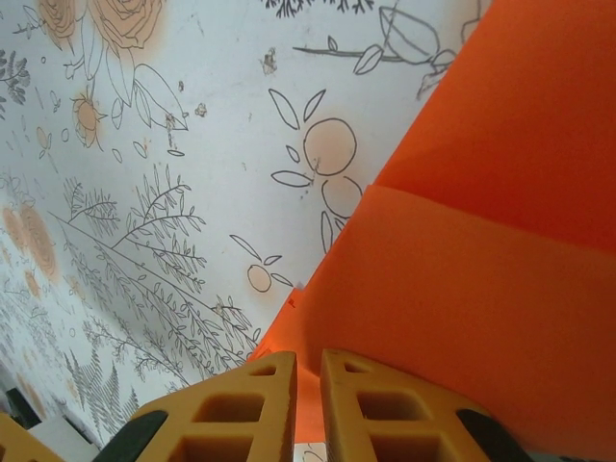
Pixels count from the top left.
**whats closer to the camera the spot at (67,422) or the spot at (446,184)
(1) the spot at (446,184) (2) the spot at (67,422)**
1

**How far apart, point to point, are the spot at (292,325) and the spot at (127,157)?
(1) 5.4 centimeters (2) 7.9 centimeters (3) 11.3 centimeters (4) 3.8 centimeters**
2

**Along the viewing direction, how far away is the spot at (292,325)?
(1) 9.6 centimeters (2) 5.1 centimeters**
1

